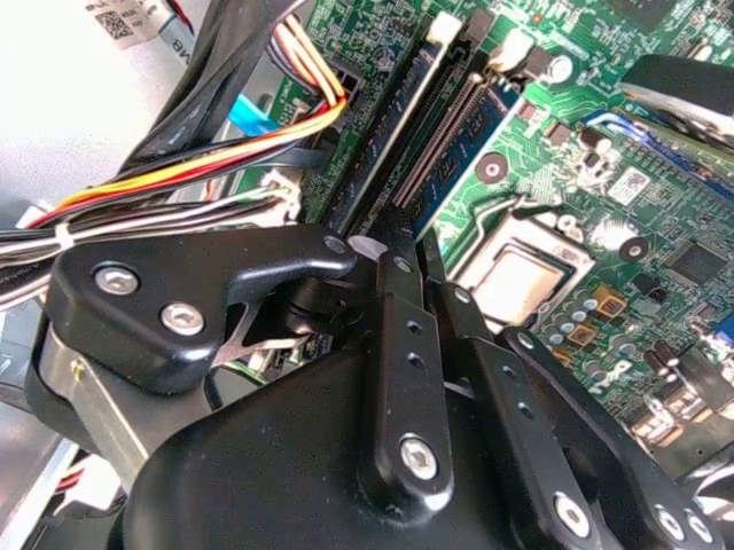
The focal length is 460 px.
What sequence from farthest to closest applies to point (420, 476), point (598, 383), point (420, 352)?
point (598, 383) > point (420, 352) > point (420, 476)

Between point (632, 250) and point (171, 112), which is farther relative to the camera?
point (632, 250)

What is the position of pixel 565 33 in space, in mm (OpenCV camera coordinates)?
(64, -76, 144)

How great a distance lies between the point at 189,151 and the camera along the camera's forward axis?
0.364 ft

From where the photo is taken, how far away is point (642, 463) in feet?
0.31

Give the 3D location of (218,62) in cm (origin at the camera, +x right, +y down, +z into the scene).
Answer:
(-2.9, -4.2, 9.0)

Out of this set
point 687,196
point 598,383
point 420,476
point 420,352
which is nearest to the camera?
point 420,476

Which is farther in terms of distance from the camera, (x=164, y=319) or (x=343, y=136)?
(x=343, y=136)

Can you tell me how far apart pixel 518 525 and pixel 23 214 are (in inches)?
8.34

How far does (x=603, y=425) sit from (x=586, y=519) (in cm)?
3.9

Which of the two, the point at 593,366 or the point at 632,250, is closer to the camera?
the point at 632,250

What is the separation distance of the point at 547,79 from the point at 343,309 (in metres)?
0.11

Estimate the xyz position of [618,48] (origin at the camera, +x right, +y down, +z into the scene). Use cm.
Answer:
(8.3, -7.3, 14.7)

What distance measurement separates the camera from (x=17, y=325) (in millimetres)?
161

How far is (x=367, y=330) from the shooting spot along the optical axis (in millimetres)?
99

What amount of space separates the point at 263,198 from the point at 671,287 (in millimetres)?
180

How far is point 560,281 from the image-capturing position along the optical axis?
0.19m

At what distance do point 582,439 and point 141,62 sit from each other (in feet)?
0.59

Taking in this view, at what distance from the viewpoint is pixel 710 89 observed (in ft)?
0.33

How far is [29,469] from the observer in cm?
12.8

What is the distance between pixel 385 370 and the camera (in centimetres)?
8.0

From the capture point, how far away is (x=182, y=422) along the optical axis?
0.233 feet

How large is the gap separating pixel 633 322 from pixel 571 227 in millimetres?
69
